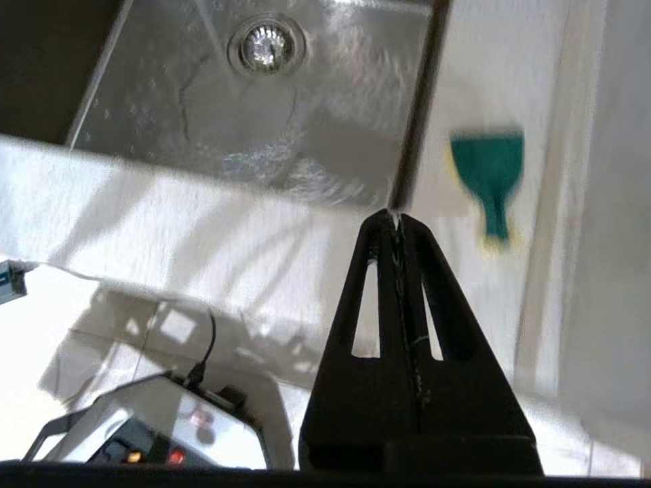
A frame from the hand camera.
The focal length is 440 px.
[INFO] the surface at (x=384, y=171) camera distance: 0.598 metres
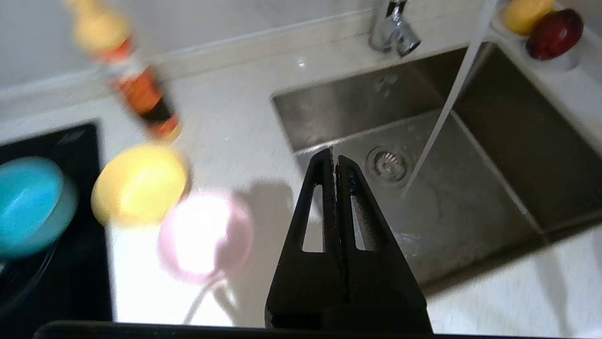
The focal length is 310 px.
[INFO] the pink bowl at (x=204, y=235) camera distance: 0.435 metres
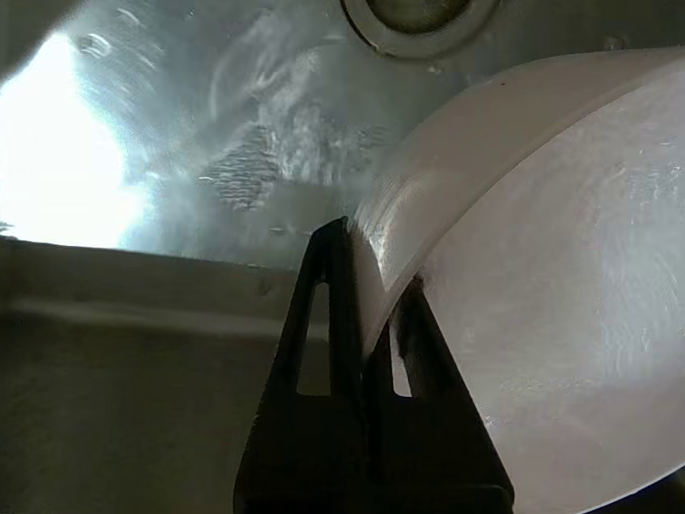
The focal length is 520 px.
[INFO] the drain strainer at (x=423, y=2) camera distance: 0.337 metres
